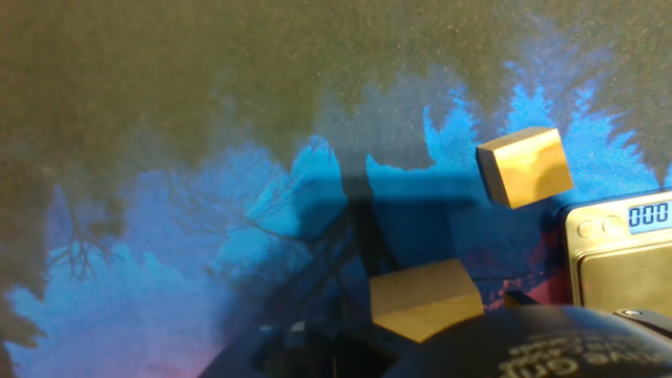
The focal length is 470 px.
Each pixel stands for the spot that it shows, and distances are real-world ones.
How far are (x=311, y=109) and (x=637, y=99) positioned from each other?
0.166 metres

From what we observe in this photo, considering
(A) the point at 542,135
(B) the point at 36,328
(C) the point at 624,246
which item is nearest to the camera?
(A) the point at 542,135

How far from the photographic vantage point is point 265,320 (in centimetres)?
26.4

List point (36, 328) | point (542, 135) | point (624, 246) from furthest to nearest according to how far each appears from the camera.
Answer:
1. point (36, 328)
2. point (624, 246)
3. point (542, 135)

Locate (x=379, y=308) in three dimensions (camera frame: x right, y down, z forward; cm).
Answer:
(1.7, 5.4, 22.0)

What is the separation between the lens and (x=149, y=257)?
0.260 m

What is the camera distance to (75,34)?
0.799 feet

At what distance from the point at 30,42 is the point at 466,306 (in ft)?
0.827

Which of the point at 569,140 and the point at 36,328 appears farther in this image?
the point at 36,328

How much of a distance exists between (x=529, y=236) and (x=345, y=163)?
10.5 cm

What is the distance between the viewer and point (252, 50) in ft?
0.796

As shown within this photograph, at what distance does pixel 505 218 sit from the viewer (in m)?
0.252

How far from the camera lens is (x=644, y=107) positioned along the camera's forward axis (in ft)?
0.796

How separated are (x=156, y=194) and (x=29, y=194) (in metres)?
0.069

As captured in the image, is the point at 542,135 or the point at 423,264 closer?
the point at 542,135

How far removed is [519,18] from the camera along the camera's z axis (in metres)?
0.237

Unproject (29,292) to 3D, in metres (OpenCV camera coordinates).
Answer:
(-0.174, 0.056, 0.265)

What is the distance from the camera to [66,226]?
0.848ft

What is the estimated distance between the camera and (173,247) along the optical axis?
10.21 inches

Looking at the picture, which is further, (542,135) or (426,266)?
(426,266)

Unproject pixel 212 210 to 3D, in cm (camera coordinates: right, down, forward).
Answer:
(-7.0, 1.1, 25.6)

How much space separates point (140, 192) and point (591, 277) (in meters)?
0.240
